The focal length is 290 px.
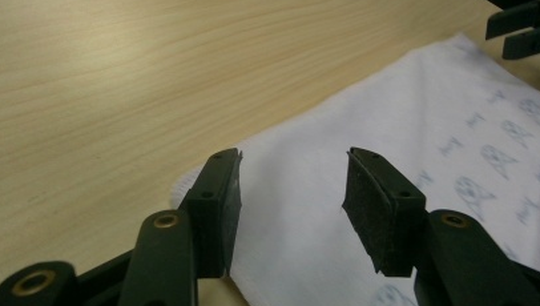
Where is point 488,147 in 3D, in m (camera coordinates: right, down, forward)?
(0.176, -0.005, 0.233)

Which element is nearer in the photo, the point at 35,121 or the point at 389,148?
the point at 35,121

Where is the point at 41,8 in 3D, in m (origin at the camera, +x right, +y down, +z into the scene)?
(-0.150, -0.095, 0.186)

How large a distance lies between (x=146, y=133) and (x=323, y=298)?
4.79 inches

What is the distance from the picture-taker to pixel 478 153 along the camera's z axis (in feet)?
0.735

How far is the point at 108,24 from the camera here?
0.638 ft

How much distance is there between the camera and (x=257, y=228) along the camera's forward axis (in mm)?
142

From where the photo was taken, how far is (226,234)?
7.8cm

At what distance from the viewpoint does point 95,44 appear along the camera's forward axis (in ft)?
0.594

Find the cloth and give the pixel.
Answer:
(397, 160)

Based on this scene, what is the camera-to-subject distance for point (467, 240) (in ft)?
0.204

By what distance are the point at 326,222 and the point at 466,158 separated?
137mm

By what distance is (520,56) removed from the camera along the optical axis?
26.3 centimetres

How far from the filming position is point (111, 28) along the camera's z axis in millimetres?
193

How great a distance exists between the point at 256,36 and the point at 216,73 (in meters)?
0.060

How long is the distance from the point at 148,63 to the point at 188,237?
155mm

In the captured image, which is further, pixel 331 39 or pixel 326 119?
pixel 331 39

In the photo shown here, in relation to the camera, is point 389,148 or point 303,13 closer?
point 389,148
